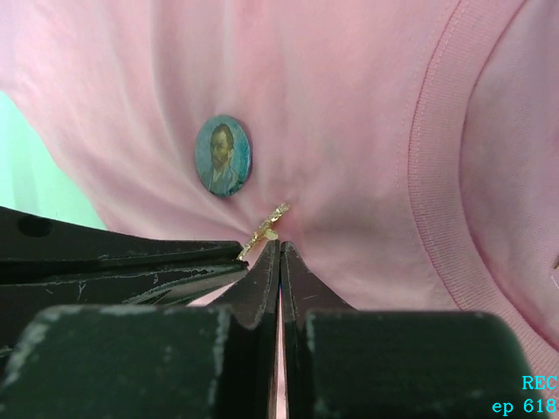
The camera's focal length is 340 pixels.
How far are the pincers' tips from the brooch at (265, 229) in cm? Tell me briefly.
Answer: About 3 centimetres.
